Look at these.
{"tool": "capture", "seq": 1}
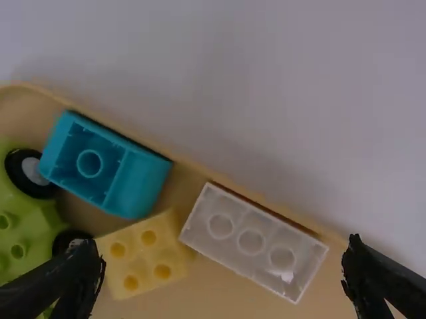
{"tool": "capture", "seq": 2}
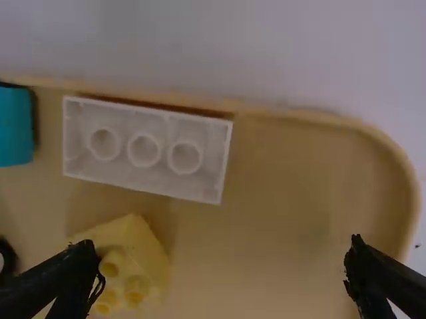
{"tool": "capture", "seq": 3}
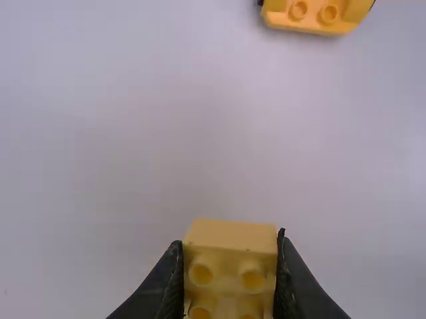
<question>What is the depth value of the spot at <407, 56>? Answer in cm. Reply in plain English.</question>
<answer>Roughly 16.5 centimetres.</answer>
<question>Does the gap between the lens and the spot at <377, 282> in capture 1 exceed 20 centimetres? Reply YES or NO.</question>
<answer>NO</answer>
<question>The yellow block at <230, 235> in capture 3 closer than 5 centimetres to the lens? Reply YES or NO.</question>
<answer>NO</answer>
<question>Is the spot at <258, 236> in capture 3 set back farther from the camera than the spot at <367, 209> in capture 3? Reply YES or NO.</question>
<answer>NO</answer>
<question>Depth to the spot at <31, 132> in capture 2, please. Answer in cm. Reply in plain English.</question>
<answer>Roughly 10.9 centimetres from the viewpoint.</answer>
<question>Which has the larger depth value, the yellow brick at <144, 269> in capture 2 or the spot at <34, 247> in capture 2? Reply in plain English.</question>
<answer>The spot at <34, 247> in capture 2 is the more distant one.</answer>
